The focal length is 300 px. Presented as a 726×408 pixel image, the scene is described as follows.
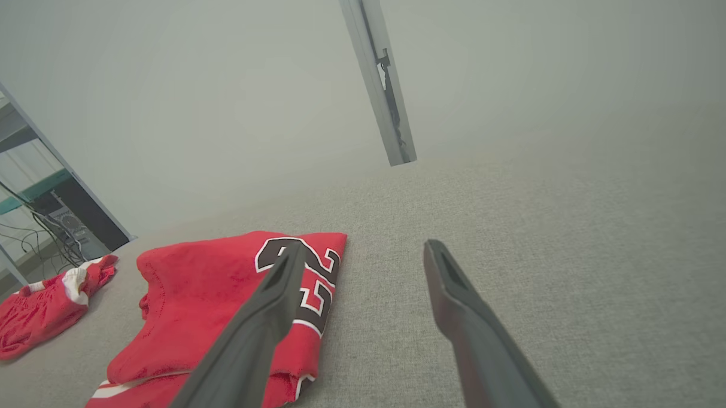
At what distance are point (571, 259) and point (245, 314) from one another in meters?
0.209

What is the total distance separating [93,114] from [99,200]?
0.309 meters

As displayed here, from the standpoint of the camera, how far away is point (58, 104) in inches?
30.75

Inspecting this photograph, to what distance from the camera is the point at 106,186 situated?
2.996 feet

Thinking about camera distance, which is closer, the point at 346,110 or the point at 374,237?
the point at 374,237

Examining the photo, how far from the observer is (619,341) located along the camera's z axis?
145mm

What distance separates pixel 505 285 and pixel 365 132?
57.9 centimetres

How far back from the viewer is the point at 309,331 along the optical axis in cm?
17.4

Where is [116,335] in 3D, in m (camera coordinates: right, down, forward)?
(-0.258, 0.137, 0.289)

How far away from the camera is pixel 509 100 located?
64.1 cm

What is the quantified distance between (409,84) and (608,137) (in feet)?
1.374

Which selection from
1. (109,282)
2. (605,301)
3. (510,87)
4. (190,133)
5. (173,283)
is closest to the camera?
(605,301)

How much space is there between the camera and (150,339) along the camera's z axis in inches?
9.03

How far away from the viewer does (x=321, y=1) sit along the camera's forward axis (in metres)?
0.597

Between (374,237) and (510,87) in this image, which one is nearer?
(374,237)

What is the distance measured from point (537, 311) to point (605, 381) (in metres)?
0.045

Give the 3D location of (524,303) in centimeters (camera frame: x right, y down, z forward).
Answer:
(9.9, 6.2, 17.8)

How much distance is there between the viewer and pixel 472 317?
0.072 metres

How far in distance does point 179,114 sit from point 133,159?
9.31 inches

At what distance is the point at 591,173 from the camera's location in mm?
270

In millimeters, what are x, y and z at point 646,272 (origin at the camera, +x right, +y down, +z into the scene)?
(171, 41, 171)

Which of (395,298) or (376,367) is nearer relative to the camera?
(376,367)

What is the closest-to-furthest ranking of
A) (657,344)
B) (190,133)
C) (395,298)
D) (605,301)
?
1. (657,344)
2. (605,301)
3. (395,298)
4. (190,133)
